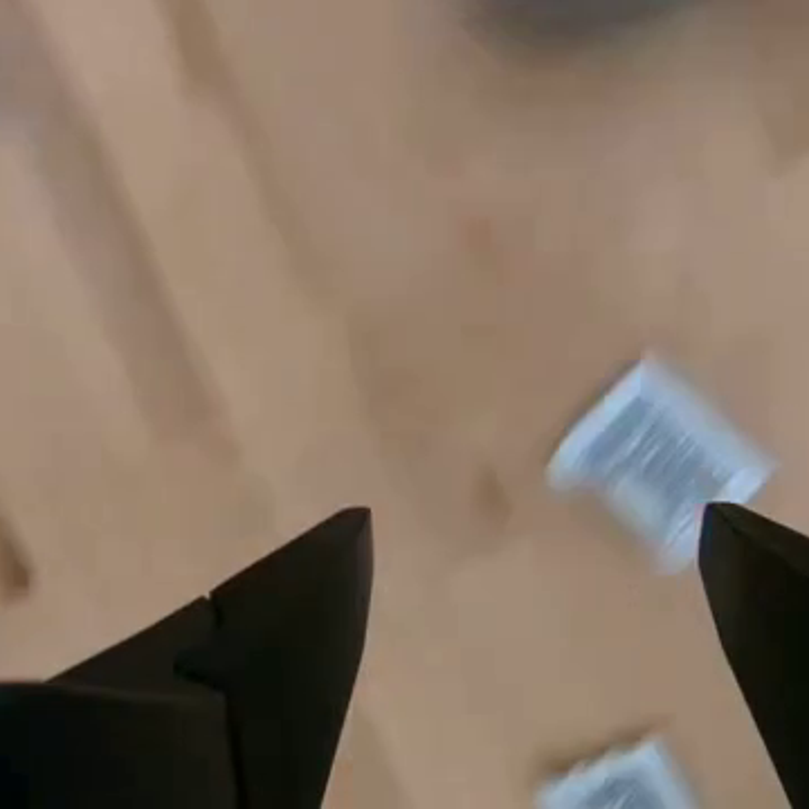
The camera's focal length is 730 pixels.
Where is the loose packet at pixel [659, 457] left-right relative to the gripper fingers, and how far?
51 mm right.
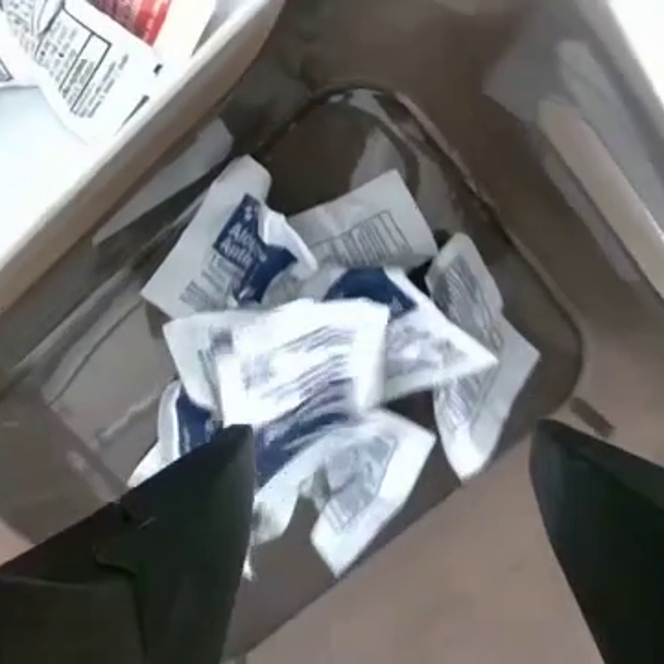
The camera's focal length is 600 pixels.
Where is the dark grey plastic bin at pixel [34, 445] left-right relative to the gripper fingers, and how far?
100 mm left.
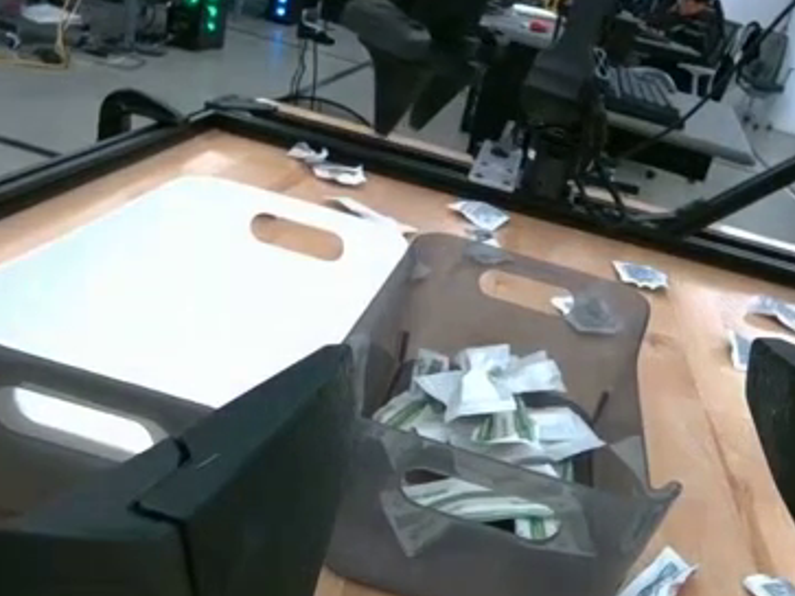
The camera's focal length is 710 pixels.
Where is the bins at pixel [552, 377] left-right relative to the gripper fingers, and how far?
28 mm right.
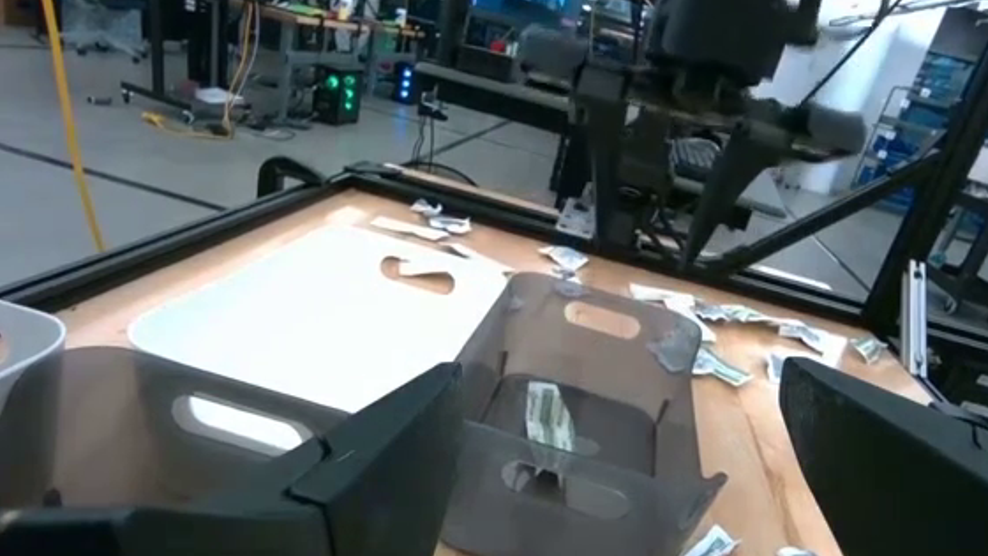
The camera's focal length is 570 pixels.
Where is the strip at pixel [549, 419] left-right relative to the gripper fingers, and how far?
22 mm left.
